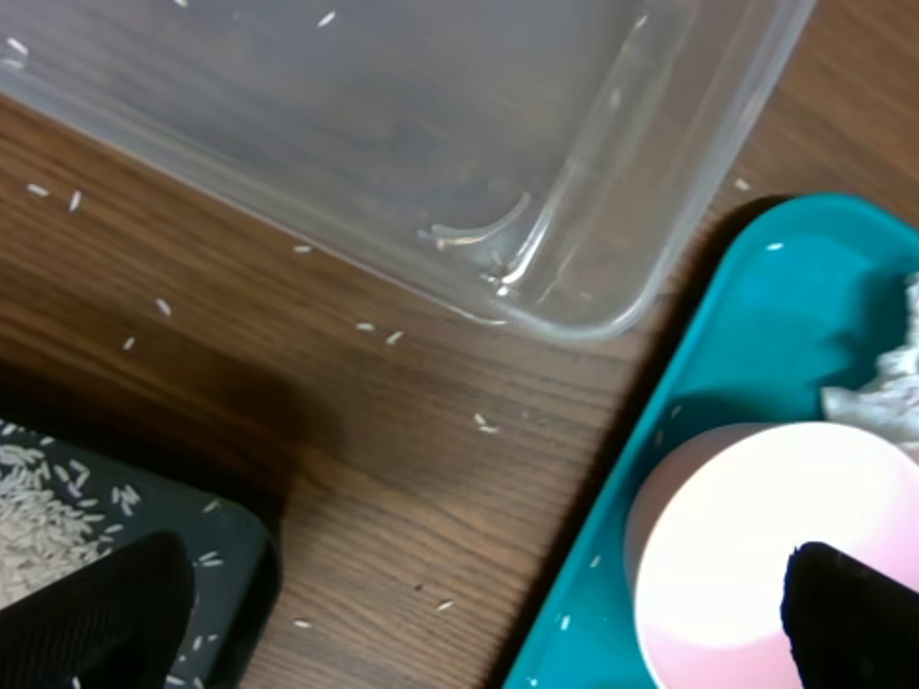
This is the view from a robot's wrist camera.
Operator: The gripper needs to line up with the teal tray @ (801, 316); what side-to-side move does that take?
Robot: right: 12.8 centimeters
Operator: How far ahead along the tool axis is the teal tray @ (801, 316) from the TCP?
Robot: 16.3 centimeters
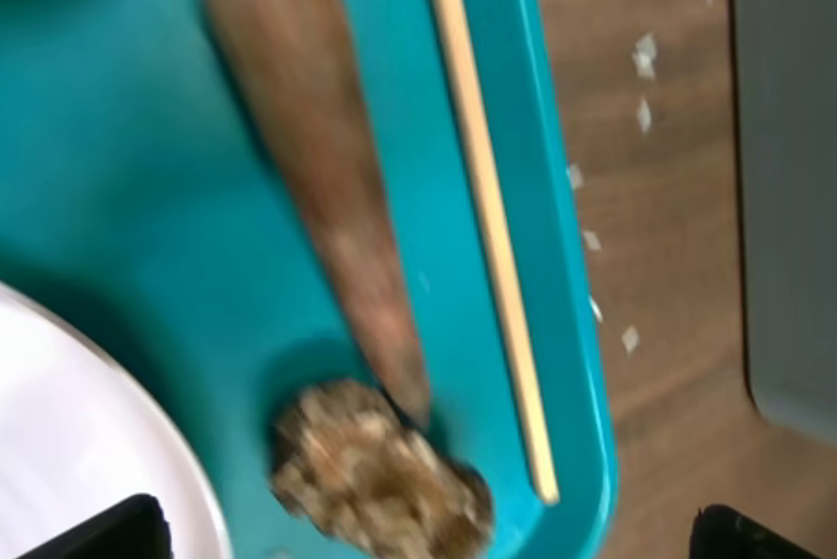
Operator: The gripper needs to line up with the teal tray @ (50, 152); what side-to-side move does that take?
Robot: left: 8.1 centimeters
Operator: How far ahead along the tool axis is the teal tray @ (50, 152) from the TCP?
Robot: 5.9 centimeters
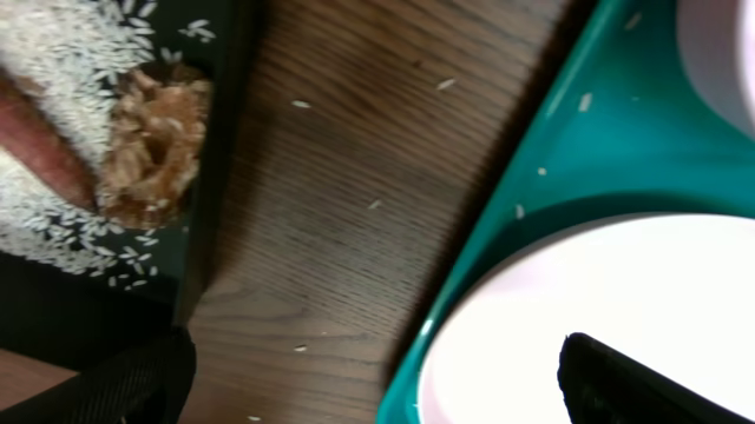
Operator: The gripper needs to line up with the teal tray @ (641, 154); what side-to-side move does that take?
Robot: right: 10.1 centimeters
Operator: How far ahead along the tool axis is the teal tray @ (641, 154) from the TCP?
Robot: 6.9 centimeters
